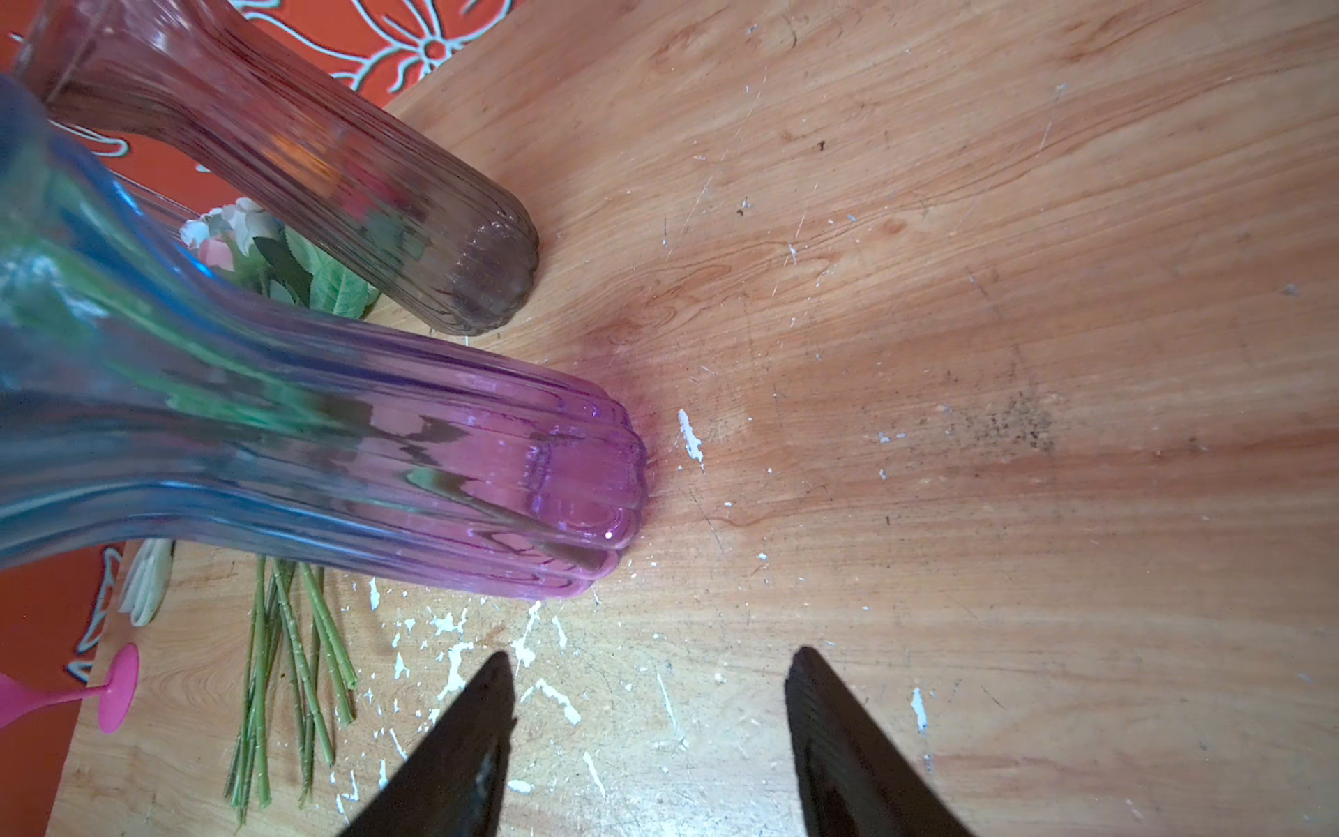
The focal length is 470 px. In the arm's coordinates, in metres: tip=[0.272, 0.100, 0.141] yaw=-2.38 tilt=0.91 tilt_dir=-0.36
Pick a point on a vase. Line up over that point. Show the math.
Vase: pixel (434, 471)
Going straight down, the gripper lands at: (794, 620)
Error right in the image ≈ -0.079 m
Error up in the image ≈ 0.046 m
Image right, in the arm's axes = (cos(yaw), sin(yaw)) = (cos(-2.38), sin(-2.38)) = (-0.724, -0.690)
Image up, in the arm's axes = (-sin(yaw), cos(yaw)) = (0.690, -0.724)
Move = error right * image right + error up * image up = -0.079 * (-0.724, -0.690) + 0.046 * (0.690, -0.724) = (0.089, 0.021) m
Goal = tip + move = (0.272, 0.100) + (0.089, 0.021) = (0.361, 0.121) m
Distance to move = sqrt(0.089^2 + 0.021^2) = 0.091 m
Lined up to begin with (within 0.02 m)? 0.091 >= 0.02, so no
